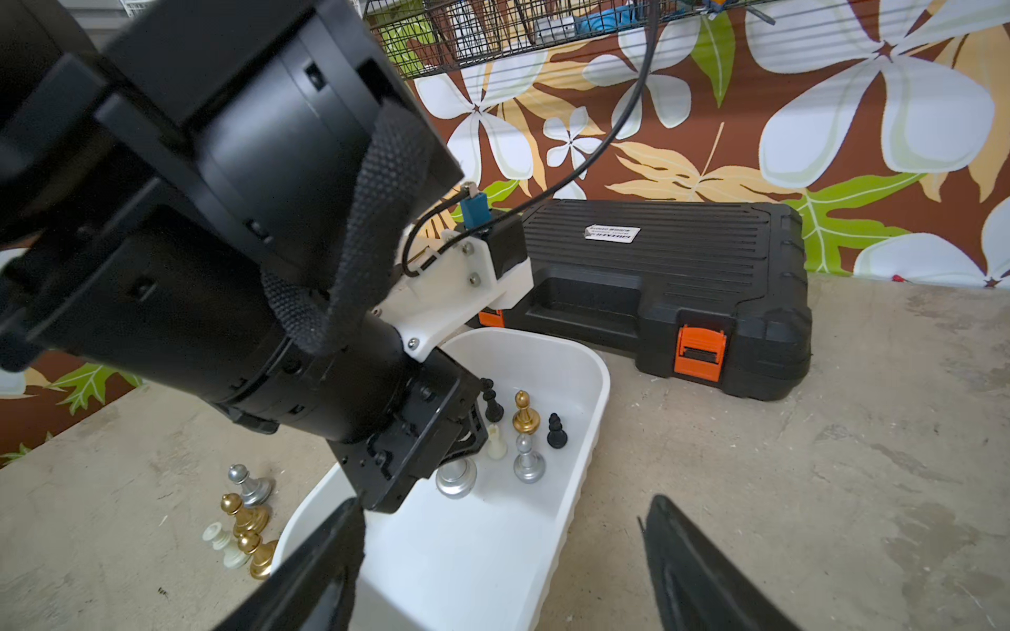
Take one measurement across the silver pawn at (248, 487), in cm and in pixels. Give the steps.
Real size ≈ 3.6 cm
Opposite edges: (229, 477), (267, 497)
Size in the image = √((267 - 229)² + (497 - 477)²) = 43 px
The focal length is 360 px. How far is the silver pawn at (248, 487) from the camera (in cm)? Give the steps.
Depth = focal length · real size / size in the image = 360 · 3.6 / 43 = 30.1 cm
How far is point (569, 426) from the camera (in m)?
0.322
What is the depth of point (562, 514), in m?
0.200
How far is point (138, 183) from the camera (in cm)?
8.9
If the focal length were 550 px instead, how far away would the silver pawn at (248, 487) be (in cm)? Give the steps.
Depth = focal length · real size / size in the image = 550 · 3.6 / 43 = 46.0 cm
